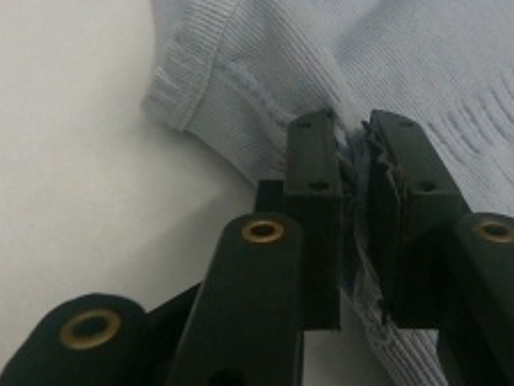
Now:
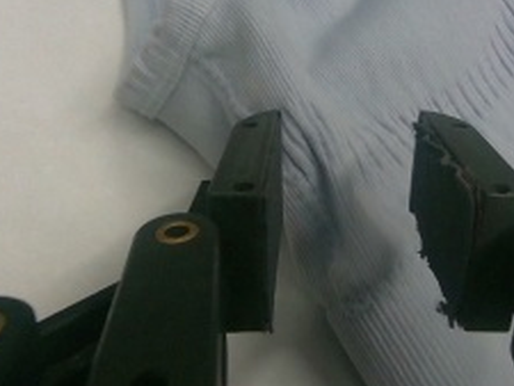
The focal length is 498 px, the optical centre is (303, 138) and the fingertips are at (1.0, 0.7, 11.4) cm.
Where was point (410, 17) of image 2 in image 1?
[440, 12]
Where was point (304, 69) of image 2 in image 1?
[335, 70]
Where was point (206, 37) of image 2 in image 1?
[233, 38]
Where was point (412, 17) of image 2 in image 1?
[442, 12]
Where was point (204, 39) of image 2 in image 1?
[231, 41]
